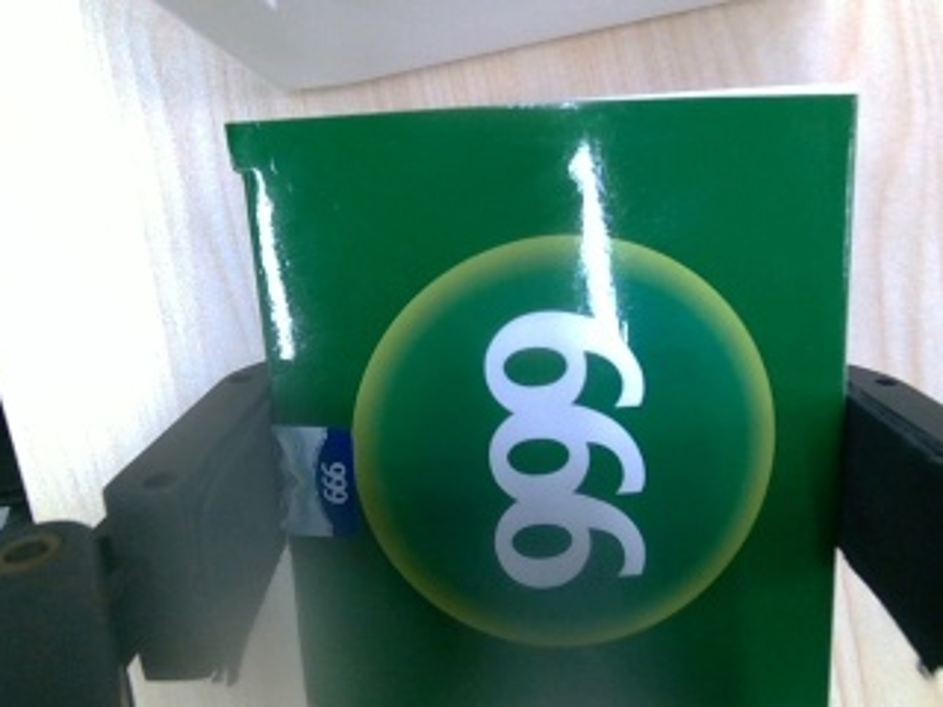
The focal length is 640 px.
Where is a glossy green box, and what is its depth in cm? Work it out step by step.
Position in the image: (552, 272)
Opposite edges: (275, 400), (841, 400)
Size in the image = 841 - 275 = 566 px
Real size ≈ 7.3 cm
Distance = focal length · real size / size in the image = 640 · 7.3 / 566 = 8.3 cm
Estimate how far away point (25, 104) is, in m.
0.177
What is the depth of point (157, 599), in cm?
6.5
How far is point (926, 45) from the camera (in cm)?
17.0
